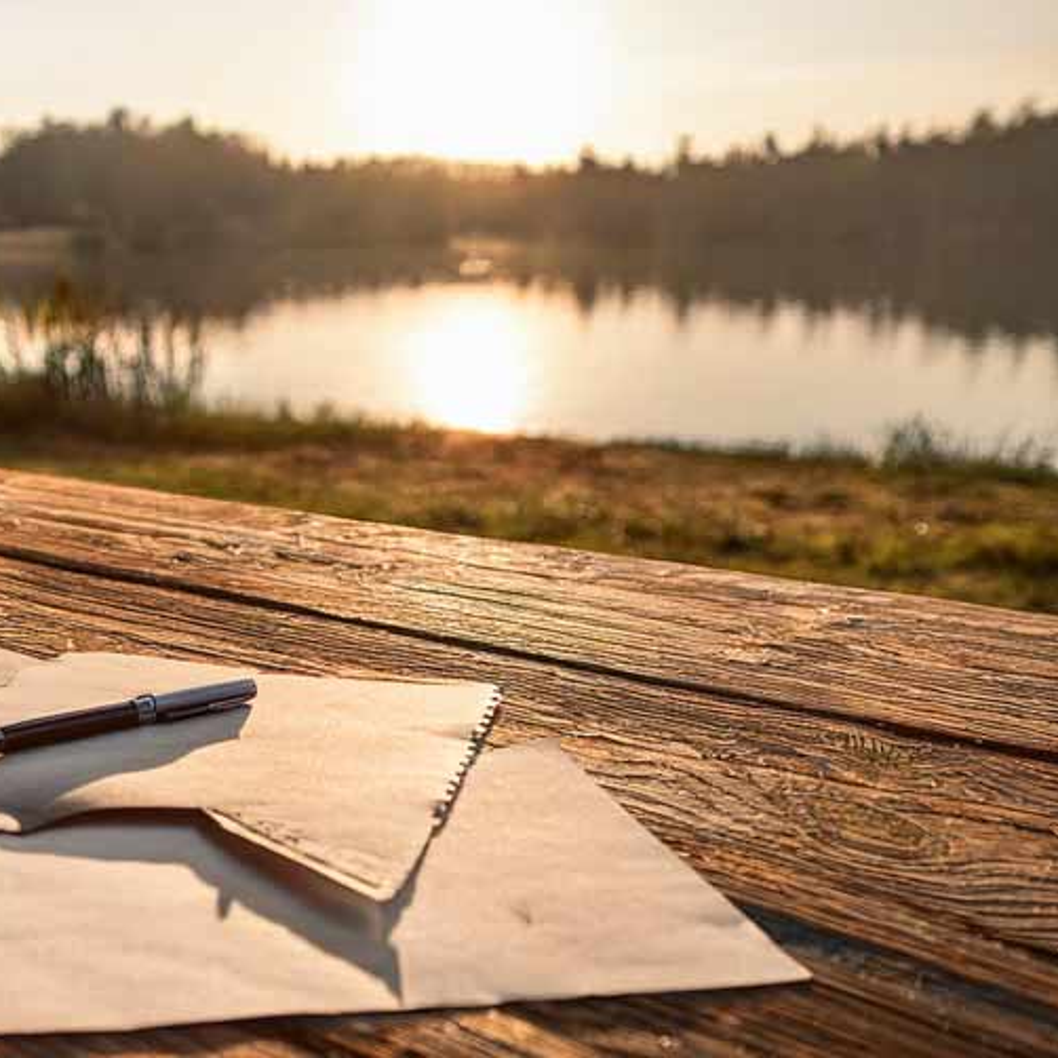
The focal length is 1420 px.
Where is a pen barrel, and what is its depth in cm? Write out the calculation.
Pixel: (72, 726)
Opposite edges: (3, 740), (135, 711)
Apparent span = √((135 − 3)² + (740 − 711)²) = 135 px
Actual span ≈ 5.8 cm
Depth = focal length × actual span ÷ apparent span = 1420 × 5.8 ÷ 135 = 61.0 cm
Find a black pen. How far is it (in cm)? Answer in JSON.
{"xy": [114, 717], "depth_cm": 61.3}
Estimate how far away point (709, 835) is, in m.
0.544
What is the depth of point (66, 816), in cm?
54.2
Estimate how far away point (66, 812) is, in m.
0.543
